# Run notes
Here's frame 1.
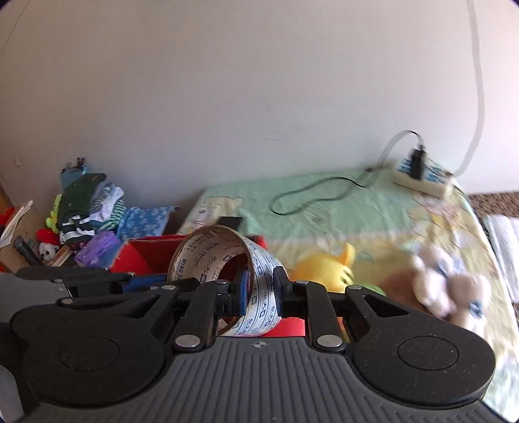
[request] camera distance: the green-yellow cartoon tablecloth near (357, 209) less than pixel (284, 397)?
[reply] No.
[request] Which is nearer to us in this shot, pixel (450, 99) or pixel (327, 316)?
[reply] pixel (327, 316)
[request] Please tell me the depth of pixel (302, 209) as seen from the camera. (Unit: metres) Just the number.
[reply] 0.586
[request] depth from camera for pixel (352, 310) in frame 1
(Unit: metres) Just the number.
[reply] 0.076
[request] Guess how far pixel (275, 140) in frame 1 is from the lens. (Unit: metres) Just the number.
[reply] 0.658
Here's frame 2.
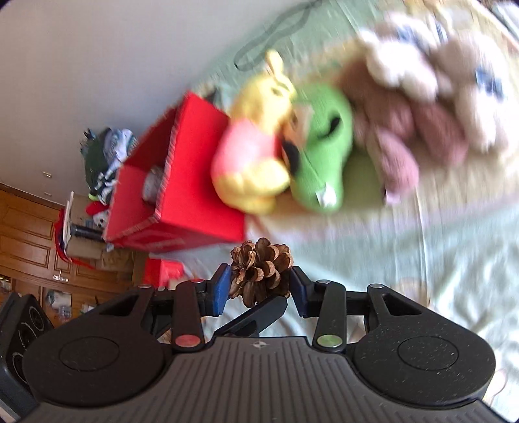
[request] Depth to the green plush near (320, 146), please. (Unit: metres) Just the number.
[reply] 0.219
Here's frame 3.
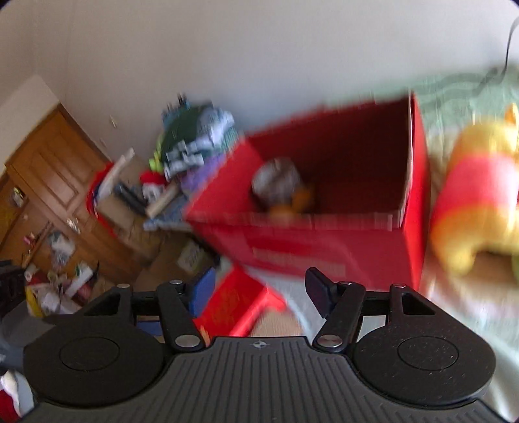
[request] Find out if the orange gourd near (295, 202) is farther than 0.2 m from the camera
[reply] Yes.
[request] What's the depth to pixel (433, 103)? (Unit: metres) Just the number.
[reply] 0.372
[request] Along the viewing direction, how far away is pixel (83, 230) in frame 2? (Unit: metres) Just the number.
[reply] 0.960
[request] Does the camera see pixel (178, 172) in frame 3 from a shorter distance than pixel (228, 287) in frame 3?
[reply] No.
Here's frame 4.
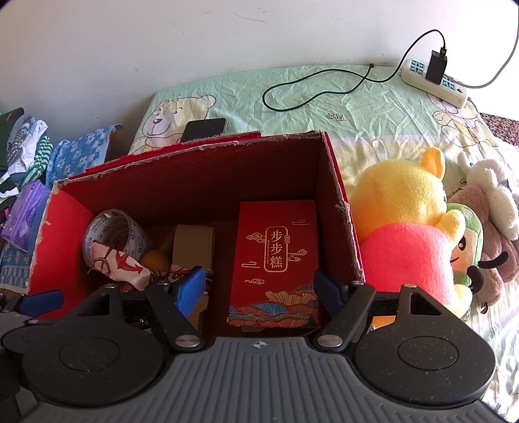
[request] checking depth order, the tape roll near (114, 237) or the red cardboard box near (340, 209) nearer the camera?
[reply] red cardboard box
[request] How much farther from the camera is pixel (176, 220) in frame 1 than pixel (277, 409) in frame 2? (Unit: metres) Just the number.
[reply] 0.872
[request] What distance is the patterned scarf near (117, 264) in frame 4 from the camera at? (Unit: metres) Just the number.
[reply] 0.206
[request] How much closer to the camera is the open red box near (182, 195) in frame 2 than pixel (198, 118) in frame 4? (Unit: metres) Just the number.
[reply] 0.146
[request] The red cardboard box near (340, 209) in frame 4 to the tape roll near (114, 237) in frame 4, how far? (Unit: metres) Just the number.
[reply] 0.304
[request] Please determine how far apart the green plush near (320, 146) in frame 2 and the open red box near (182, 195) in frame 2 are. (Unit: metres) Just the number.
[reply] 0.166
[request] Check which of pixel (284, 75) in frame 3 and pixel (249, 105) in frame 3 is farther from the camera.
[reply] pixel (249, 105) in frame 3
